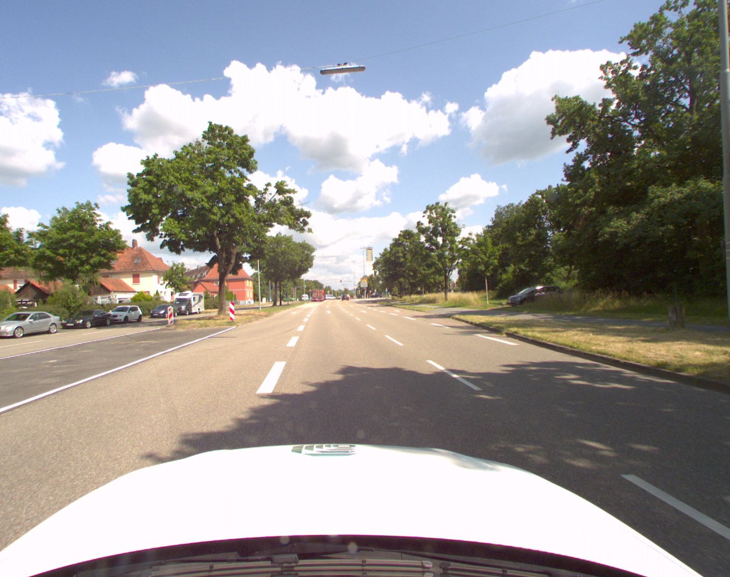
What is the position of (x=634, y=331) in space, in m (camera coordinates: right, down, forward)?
(8.01, 1.29, 13.00)

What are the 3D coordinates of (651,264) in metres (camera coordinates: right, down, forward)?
(15.79, -1.28, 24.26)

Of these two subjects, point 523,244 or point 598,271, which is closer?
point 598,271

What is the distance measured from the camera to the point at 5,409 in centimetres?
490

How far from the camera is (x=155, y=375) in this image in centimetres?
740

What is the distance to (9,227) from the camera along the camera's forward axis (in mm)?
22853

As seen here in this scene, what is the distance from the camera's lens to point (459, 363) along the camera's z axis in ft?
29.5

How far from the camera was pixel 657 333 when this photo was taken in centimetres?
1229

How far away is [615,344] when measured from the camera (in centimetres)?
1010

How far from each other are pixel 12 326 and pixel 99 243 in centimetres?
1406

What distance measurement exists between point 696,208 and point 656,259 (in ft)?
17.3

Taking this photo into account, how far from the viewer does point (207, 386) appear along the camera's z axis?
21.1 ft

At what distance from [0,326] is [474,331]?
24519 millimetres

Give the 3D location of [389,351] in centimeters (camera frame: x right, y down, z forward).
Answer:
(58, 169, 1074)

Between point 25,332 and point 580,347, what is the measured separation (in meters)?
27.0

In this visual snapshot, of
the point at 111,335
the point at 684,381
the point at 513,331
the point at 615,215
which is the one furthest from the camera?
the point at 615,215

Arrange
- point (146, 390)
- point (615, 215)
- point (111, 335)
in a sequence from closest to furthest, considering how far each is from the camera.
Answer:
point (146, 390)
point (111, 335)
point (615, 215)

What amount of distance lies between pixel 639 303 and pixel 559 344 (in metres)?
13.2

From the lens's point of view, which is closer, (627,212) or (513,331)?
(513,331)

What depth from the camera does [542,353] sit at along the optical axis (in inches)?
413

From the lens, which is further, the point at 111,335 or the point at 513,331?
the point at 111,335

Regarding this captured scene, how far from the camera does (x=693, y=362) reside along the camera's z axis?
25.4ft

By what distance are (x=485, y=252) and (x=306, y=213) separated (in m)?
18.5
